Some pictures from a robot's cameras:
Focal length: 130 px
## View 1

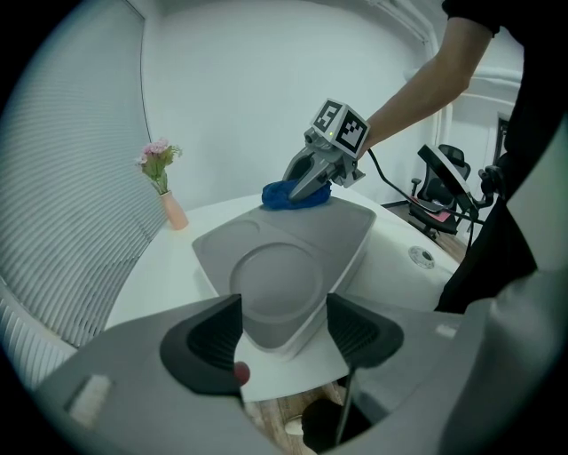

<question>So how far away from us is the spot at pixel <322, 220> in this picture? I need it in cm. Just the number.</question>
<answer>20.4</answer>
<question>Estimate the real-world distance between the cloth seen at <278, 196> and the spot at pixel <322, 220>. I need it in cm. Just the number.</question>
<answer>9.1</answer>
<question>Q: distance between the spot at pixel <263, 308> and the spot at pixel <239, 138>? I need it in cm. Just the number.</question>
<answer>111.6</answer>
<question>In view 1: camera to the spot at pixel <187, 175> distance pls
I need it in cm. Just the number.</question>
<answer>86.9</answer>
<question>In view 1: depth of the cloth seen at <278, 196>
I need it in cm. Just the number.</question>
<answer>24.0</answer>
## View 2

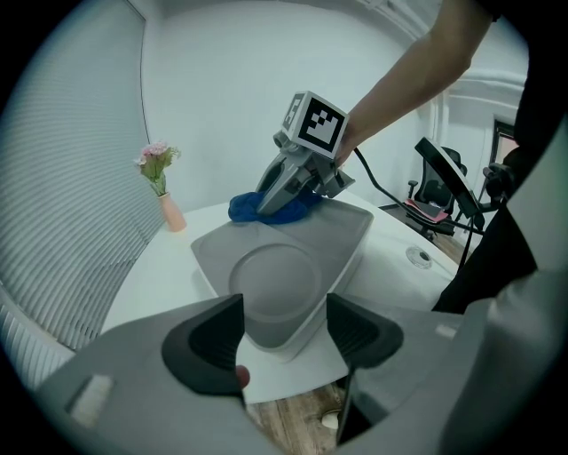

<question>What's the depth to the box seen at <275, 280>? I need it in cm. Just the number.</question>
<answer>12.6</answer>
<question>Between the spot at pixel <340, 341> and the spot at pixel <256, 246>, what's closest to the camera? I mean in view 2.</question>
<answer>spot at pixel <340, 341></answer>
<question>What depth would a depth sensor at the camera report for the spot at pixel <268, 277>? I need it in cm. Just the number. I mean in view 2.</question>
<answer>12.9</answer>
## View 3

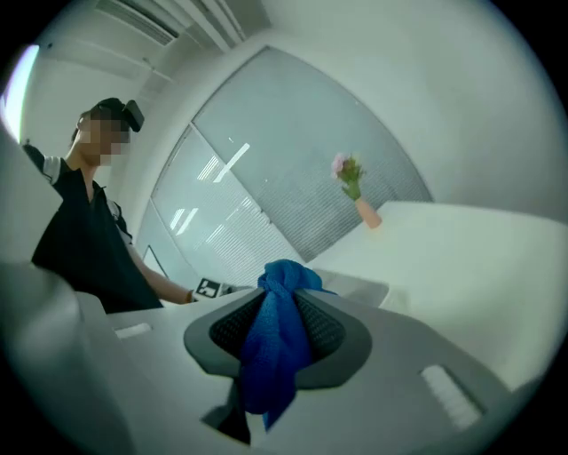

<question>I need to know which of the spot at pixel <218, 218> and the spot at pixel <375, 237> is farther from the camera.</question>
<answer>spot at pixel <218, 218></answer>
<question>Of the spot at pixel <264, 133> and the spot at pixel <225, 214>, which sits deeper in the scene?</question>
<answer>spot at pixel <225, 214></answer>
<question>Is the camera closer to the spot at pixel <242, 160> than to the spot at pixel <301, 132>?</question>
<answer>no</answer>
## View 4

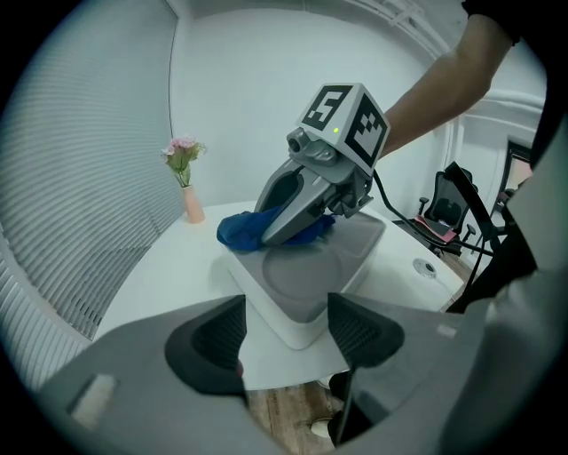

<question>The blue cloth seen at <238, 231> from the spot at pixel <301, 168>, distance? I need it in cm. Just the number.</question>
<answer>10.9</answer>
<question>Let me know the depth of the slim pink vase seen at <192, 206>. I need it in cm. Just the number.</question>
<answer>39.4</answer>
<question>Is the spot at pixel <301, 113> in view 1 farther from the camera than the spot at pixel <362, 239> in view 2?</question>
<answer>yes</answer>
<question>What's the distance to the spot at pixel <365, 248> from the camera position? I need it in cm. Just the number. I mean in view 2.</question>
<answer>26.5</answer>
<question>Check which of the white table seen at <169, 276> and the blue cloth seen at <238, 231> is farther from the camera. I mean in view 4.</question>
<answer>white table</answer>
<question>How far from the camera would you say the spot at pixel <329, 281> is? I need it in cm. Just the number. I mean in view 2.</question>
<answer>12.6</answer>
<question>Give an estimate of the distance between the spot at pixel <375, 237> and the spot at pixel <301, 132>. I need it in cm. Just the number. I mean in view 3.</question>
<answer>81.6</answer>
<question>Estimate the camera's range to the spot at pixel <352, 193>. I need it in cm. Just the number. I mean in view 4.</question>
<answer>13.7</answer>
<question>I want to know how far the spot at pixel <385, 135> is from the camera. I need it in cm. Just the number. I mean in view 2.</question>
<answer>118.8</answer>
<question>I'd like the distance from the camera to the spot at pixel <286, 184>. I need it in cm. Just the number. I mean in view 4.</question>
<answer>17.7</answer>
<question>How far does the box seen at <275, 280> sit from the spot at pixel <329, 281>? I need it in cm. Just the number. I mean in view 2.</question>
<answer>5.4</answer>
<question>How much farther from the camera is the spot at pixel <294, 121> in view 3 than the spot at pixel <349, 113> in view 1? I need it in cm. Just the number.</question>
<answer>65.7</answer>
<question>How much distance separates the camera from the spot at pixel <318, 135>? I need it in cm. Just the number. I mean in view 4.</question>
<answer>10.5</answer>
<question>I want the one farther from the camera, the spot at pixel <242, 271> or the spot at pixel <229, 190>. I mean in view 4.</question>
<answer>spot at pixel <229, 190></answer>
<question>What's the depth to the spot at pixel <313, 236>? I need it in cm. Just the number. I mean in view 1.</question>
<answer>17.5</answer>
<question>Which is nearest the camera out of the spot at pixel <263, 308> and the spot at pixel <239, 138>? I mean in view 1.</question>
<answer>spot at pixel <263, 308></answer>
